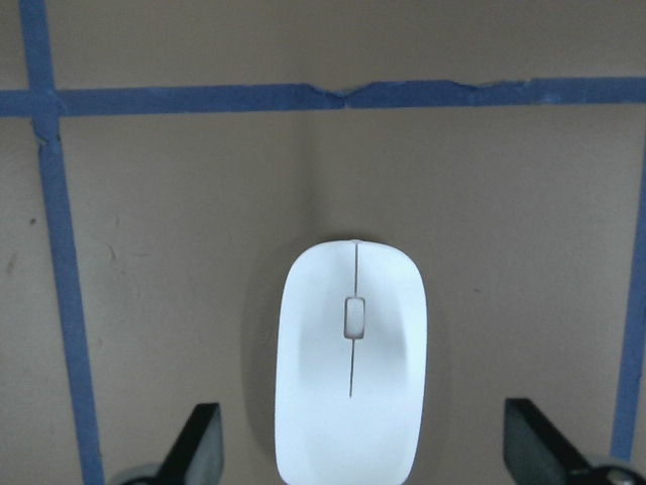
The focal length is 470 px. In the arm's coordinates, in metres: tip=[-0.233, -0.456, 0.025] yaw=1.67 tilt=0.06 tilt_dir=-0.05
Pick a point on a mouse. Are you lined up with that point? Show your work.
Mouse: at (350, 356)
Spot straight below the gripper: (356, 383)
Offset right in the picture ≈ -0.002 m
Offset up in the picture ≈ 0.011 m
Picture right, in the arm's axes = (cos(yaw), sin(yaw)) = (cos(1.67), sin(1.67)) = (-0.099, 0.995)
Picture up, in the arm's axes = (-sin(yaw), cos(yaw)) = (-0.995, -0.099)
Move = offset right × picture right + offset up × picture up = -0.002 × (-0.099, 0.995) + 0.011 × (-0.995, -0.099) = (-0.011, -0.003) m
New position = tip + move = (-0.233, -0.456) + (-0.011, -0.003) = (-0.244, -0.459) m
Distance to move = √((-0.011)² + (-0.003)²) = 0.011 m
Lined up (within 0.02 m)? 0.011 < 0.02, so yes
